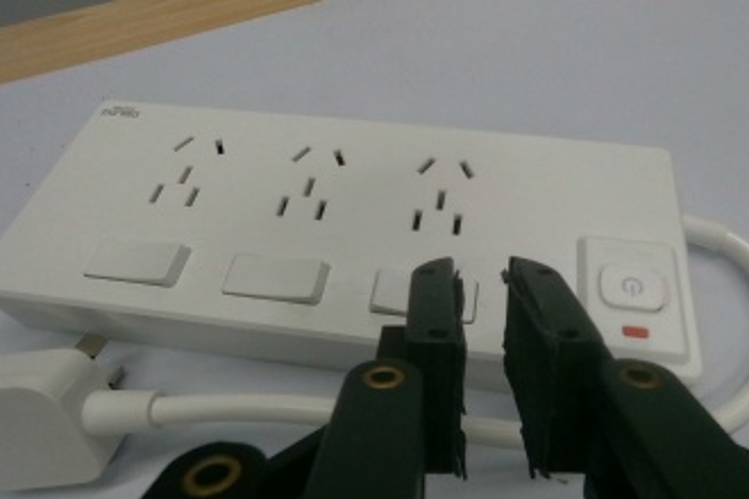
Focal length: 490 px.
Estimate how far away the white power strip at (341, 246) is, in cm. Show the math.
Physical size ≈ 21.1 cm
Edge pixels: (18, 218), (687, 277)
Size in the image = √((687 - 18)² + (277 - 218)²) = 672 px
Depth = focal length × physical size / size in the image = 490 × 21.1 / 672 = 15.4 cm
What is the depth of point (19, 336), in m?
0.166
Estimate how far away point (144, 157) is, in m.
0.173
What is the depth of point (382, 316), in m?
0.139
